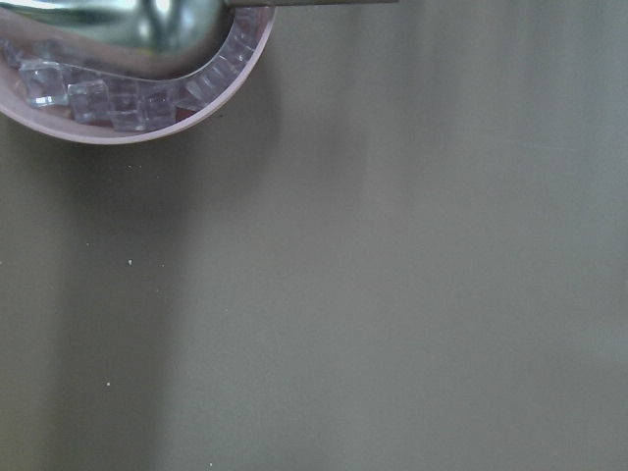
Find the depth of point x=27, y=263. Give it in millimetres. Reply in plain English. The camera is separated from point x=27, y=263 by 350 millimetres.
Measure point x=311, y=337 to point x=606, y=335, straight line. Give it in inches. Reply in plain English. In the real scene, point x=311, y=337 and point x=606, y=335 are separated by 9.9 inches, point to point.
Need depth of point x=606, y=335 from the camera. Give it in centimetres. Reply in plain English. The distance from the camera to point x=606, y=335 is 38.4 centimetres.
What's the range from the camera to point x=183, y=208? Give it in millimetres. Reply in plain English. From where the picture was taken, point x=183, y=208 is about 355 millimetres away.
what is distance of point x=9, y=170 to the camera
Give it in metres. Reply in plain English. Point x=9, y=170 sits 0.345 metres from the camera.
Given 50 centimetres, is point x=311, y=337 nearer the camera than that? Yes
